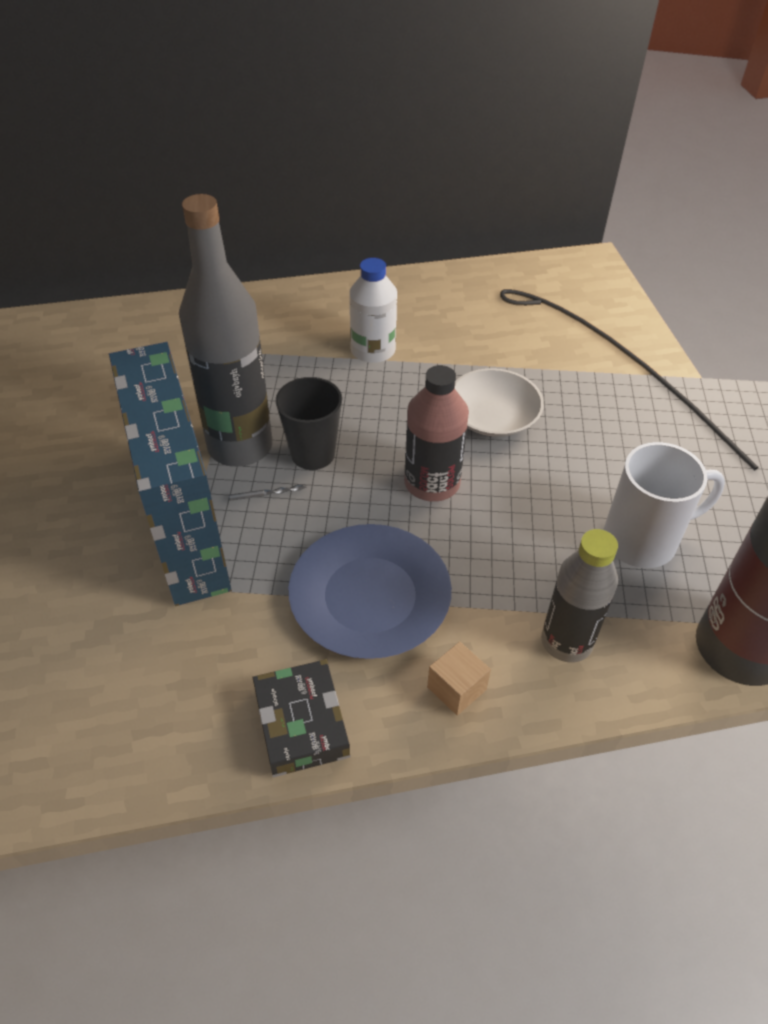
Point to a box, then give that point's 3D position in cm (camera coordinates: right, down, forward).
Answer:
[170,473], at (-18.0, -3.2, 71.8)

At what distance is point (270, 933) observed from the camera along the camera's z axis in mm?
1225

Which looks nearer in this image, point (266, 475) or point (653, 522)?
point (653, 522)

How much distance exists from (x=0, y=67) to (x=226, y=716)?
77.7cm

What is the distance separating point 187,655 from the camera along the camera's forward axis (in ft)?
2.64

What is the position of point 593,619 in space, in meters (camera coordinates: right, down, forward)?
(0.184, 0.094, 0.748)

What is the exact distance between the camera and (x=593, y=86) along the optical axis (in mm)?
1126

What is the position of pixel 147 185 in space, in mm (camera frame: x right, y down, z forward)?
(-307, -424, 1106)

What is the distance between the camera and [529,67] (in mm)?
1089

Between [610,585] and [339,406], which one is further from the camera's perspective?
[339,406]

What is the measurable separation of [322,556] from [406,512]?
0.11 m

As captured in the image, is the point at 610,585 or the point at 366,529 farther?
the point at 366,529

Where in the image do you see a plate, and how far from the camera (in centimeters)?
(370, 591), 84.8 centimeters

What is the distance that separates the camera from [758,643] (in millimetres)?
740

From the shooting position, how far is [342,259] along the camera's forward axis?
1.25 m

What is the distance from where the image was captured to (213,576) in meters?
0.82

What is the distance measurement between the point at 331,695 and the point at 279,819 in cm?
67.6

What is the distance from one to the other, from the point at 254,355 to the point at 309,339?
25.5 centimetres

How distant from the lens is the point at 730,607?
2.441ft
